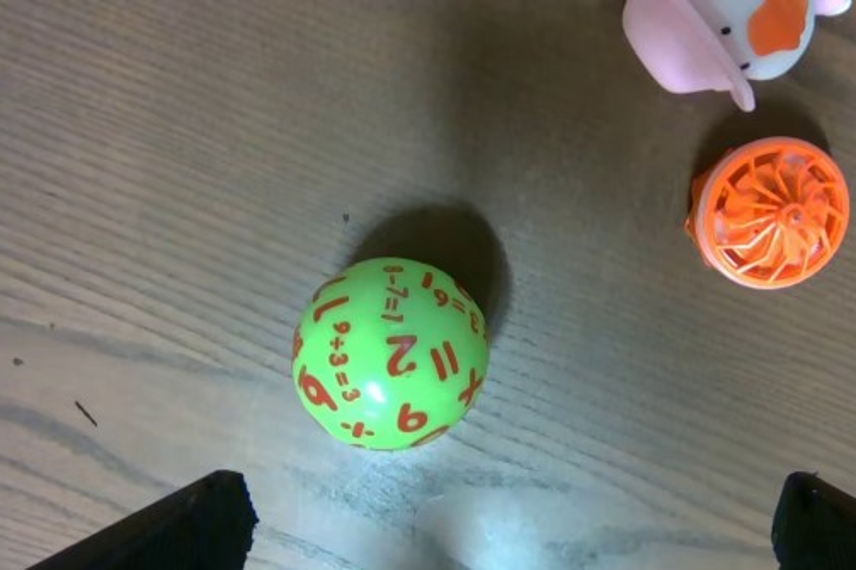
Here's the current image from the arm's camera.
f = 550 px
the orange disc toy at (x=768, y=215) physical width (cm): 5
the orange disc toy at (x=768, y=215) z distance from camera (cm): 19
